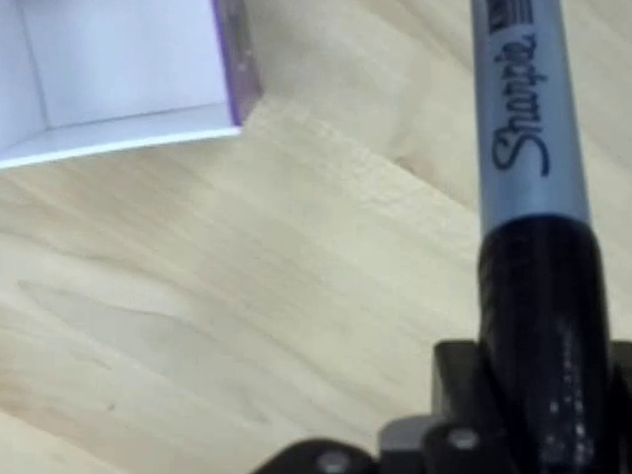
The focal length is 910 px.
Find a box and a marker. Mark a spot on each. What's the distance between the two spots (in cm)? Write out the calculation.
Box: at (111, 6), depth ≈ 31.8 cm
Marker: at (535, 199), depth ≈ 16.6 cm
Gap across the image ≈ 15.0 cm
Depth gap = 31.8 - 16.6 = 15.2 cm
Distance = sqrt(gap across the image^2 + depth gap^2) = sqrt(15.0^2 + 15.2^2) = 21.4 cm
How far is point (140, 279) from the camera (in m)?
0.354
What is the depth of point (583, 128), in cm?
34.4
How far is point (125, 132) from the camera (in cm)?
28.9
